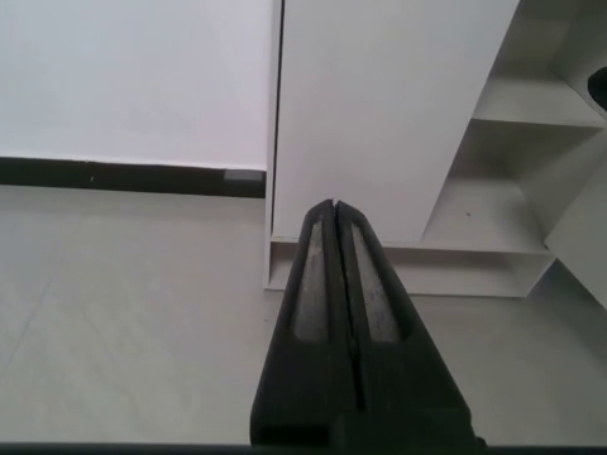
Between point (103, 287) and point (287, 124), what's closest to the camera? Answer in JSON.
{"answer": "point (287, 124)"}

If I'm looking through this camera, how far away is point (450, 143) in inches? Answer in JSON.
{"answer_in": 19.1}

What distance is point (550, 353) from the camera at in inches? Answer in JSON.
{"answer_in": 25.6}

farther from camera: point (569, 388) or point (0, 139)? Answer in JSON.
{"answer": "point (0, 139)"}

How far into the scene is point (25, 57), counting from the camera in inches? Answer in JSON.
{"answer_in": 24.7}

